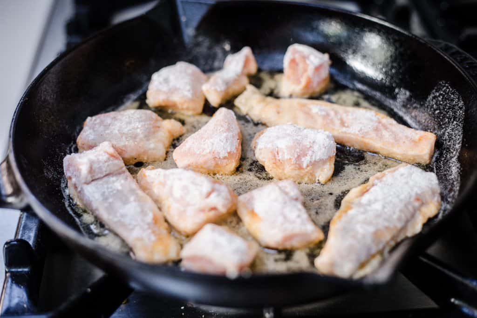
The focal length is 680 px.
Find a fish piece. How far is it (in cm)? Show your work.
Location: (342, 125)
Opposite edges: (237, 98), (433, 149)
Size in pixels = sqrt((433 - 237)**2 + (149 - 98)**2) = 203 px
Physical size ~ 13.5 cm
Distance = focal length * physical size / size in pixels = 680 * 13.5 / 203 = 45.2 cm
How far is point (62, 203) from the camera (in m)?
0.410
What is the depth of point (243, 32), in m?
0.541
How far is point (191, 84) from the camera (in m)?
0.478
